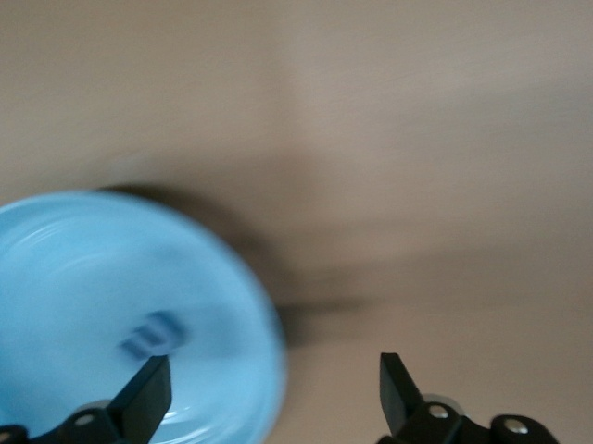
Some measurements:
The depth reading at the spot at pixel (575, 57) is 18 centimetres.
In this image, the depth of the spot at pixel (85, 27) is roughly 18 centimetres.
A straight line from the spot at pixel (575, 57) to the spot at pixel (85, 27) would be 25 centimetres long.
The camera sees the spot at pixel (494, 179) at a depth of 20 centimetres.
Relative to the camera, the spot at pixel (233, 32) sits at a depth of 18 centimetres.
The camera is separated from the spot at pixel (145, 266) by 20 centimetres.
